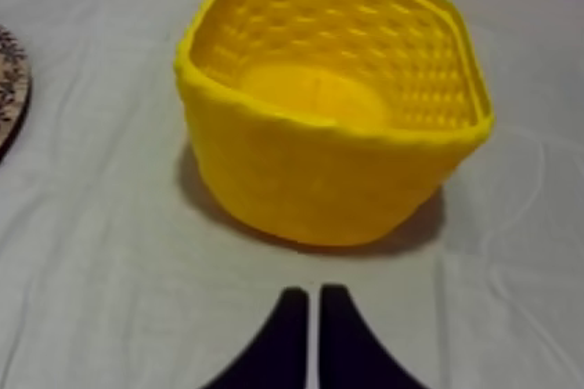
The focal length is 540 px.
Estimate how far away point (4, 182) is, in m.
0.306
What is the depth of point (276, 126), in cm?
24.8
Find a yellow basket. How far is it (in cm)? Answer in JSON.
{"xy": [331, 85], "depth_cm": 44.4}
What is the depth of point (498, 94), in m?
0.514
